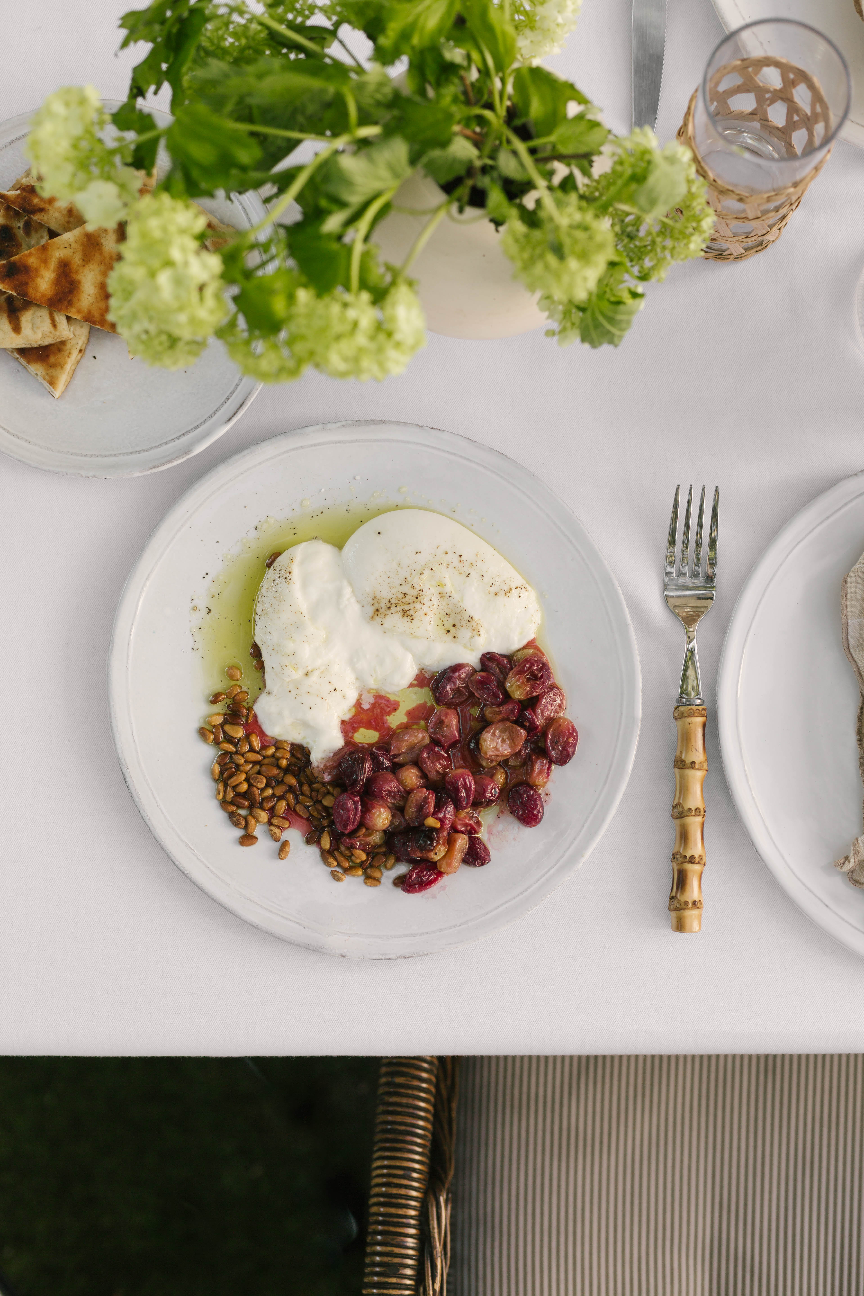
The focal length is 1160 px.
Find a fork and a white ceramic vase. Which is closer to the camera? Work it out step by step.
Fork: pixel (691, 708), depth ~ 56.0 cm
White ceramic vase: pixel (457, 267), depth ~ 42.4 cm
Comparison: 42.4 < 56.0
Closer: white ceramic vase
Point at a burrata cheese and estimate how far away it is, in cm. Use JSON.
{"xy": [380, 620], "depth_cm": 56.4}
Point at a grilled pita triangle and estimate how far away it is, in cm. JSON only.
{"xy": [56, 359], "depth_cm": 53.8}
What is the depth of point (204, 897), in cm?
56.8
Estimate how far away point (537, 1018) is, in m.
0.567
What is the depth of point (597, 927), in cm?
56.9
